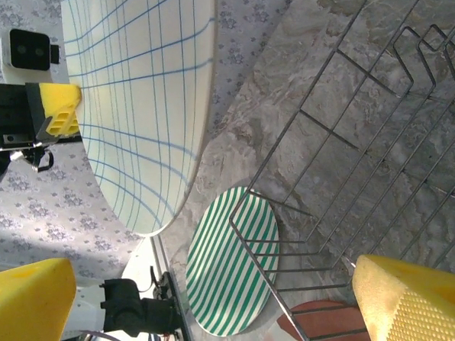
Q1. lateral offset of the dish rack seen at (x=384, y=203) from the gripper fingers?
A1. right by 0.198 m

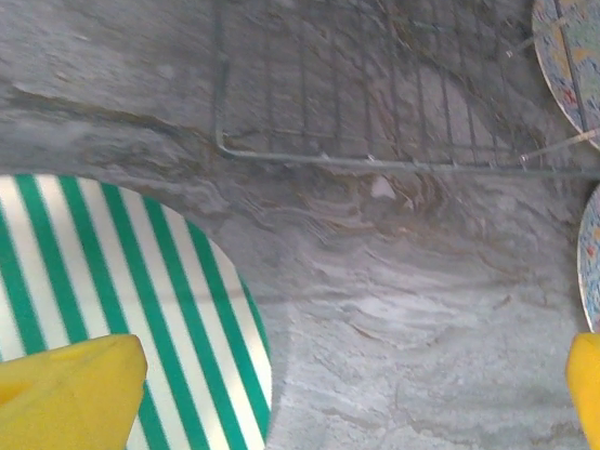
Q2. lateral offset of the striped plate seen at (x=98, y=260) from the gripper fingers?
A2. left by 0.149 m

